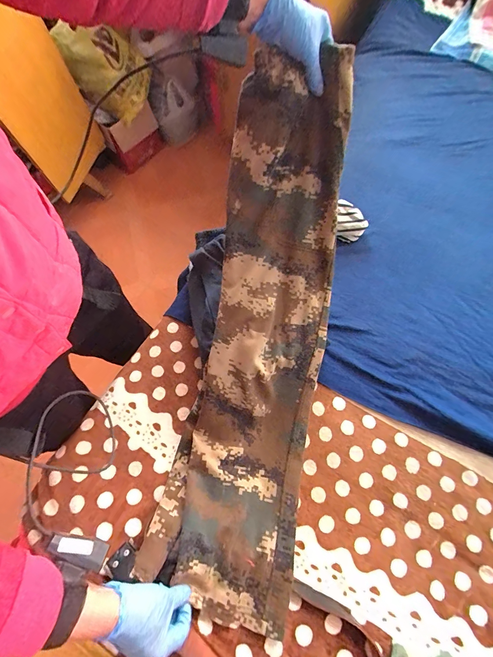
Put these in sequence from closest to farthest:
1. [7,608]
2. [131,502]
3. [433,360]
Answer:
[7,608] < [131,502] < [433,360]

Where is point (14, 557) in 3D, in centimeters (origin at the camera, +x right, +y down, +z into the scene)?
(-23.0, 22.7, 30.1)

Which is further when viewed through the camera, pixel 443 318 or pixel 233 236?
pixel 443 318

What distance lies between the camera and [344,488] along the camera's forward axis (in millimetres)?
576

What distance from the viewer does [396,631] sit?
0.490m

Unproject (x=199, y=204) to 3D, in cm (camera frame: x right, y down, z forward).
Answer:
(-24.5, -64.6, 158.8)

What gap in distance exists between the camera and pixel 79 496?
1.750 ft

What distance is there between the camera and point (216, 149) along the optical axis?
1534 millimetres

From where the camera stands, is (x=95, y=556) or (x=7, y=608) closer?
(x=7, y=608)

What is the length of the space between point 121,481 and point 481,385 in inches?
29.23

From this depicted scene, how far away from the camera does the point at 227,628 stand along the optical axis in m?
0.464

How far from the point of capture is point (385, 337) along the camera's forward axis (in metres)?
0.675

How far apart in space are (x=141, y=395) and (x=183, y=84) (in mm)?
1514

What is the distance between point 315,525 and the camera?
55.2 centimetres

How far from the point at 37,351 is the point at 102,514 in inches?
13.98

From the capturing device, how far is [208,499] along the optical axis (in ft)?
1.670

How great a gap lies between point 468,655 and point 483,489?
25.5 cm

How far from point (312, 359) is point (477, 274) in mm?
487

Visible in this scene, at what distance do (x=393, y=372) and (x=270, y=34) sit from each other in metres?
0.616

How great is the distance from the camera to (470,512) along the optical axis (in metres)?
0.564

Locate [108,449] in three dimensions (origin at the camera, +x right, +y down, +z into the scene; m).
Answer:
(-0.265, 0.233, 0.583)

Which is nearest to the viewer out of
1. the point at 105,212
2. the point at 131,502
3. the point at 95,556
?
the point at 95,556

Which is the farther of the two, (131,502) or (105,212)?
(105,212)
